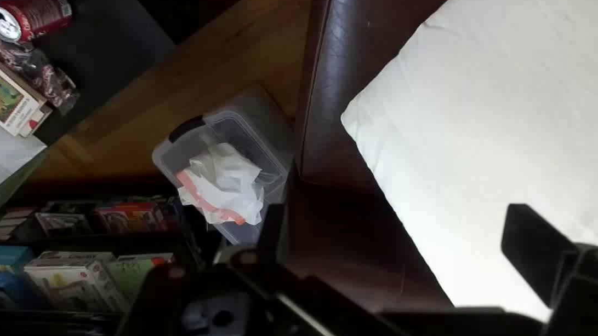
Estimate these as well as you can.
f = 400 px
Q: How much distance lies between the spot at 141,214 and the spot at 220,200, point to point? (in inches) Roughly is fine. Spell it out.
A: Twenty-one inches.
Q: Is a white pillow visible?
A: Yes.
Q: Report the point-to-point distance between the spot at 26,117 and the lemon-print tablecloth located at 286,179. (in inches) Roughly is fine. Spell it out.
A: No lemon-print tablecloth in view.
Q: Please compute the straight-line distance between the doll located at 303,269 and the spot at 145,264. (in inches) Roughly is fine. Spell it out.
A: Doll not visible.
